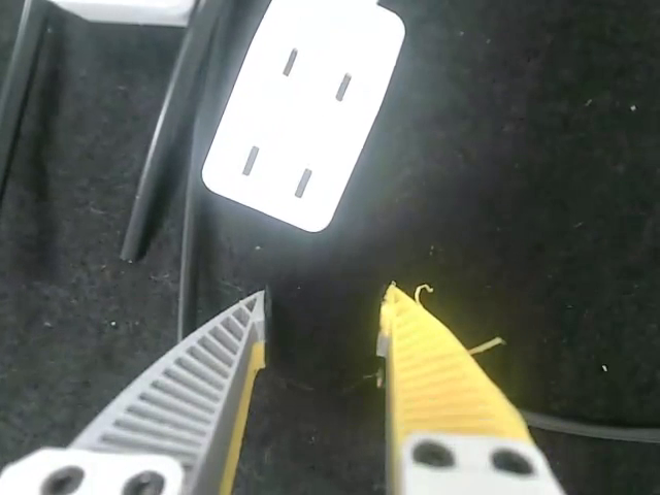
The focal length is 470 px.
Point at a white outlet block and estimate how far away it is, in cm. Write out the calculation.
Pixel: (298, 114)
Edge pixels: (239, 74), (371, 128)
Size in the image = √((371 − 239)² + (128 − 74)²) = 143 px
Physical size ≈ 2.9 cm
Distance from the camera = focal length × physical size / size in the image = 470 × 2.9 / 143 = 9.5 cm
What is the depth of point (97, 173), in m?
0.120
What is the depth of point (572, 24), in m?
0.119
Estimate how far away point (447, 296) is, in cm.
12.9
